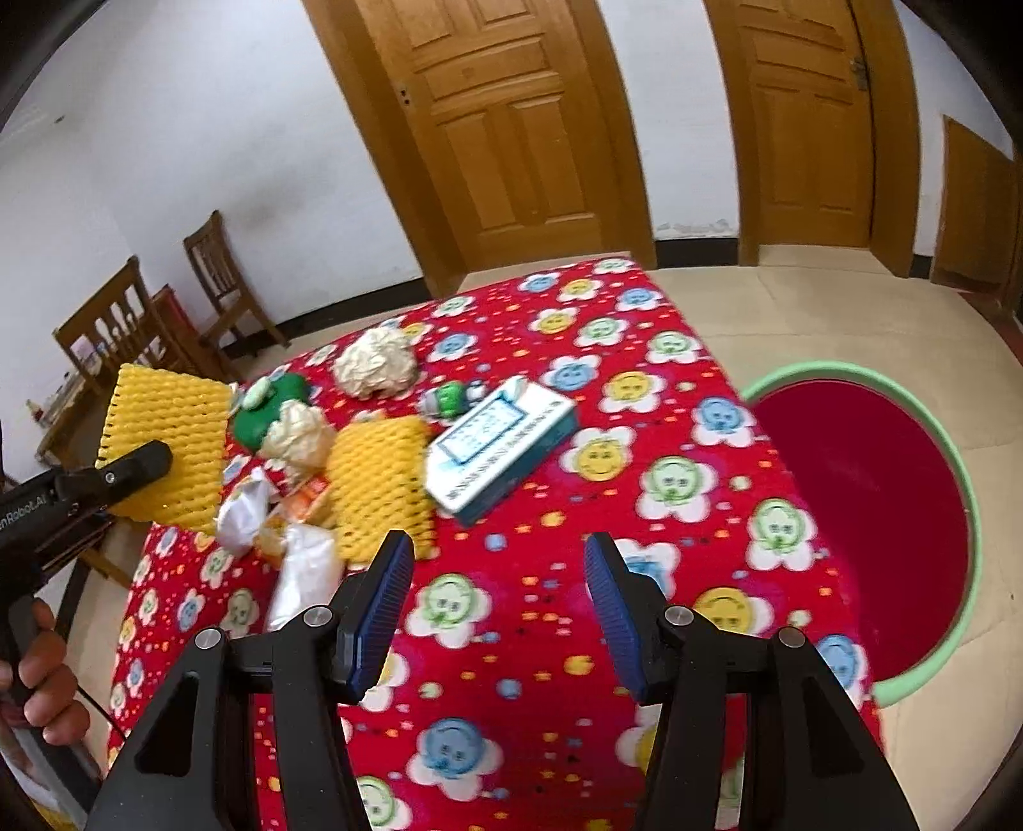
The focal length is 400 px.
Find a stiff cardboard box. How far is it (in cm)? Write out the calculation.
Pixel: (499, 447)
Opposite edges: (433, 499), (557, 392)
Span in pixels = √((557 - 433)² + (499 - 392)²) = 164 px
Physical span ≈ 9.0 cm
Distance = focal length · physical span / span in pixels = 400 · 9.0 / 164 = 22.0 cm
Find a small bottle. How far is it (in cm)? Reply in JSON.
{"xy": [451, 397], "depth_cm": 25.6}
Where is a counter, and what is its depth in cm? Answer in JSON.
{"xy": [672, 511], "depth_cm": 17.2}
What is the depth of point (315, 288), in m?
1.74
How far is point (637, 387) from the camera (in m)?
0.23
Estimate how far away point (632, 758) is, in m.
0.11
